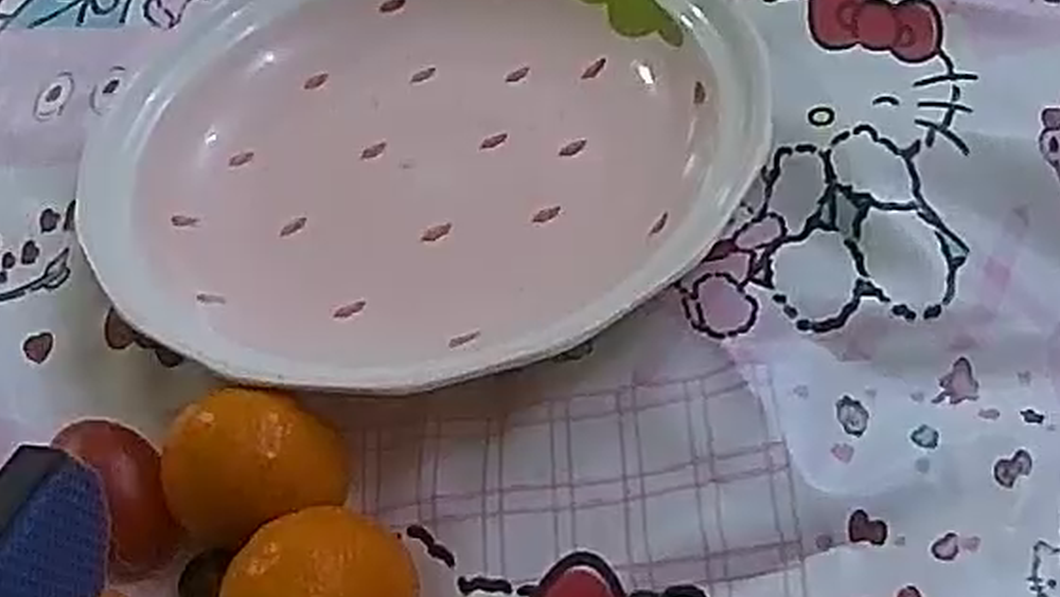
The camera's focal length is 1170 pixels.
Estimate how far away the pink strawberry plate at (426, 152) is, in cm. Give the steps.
True size ≈ 19.6 cm
Edge pixels: (84, 245), (765, 61)
Size in pixels = √((765 − 84)² + (245 − 61)²) = 705 px
Distance = focal length × true size ÷ size in pixels = 1170 × 19.6 ÷ 705 = 32.5 cm
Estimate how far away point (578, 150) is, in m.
0.34
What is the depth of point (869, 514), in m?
0.24
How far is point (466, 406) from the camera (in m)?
0.28
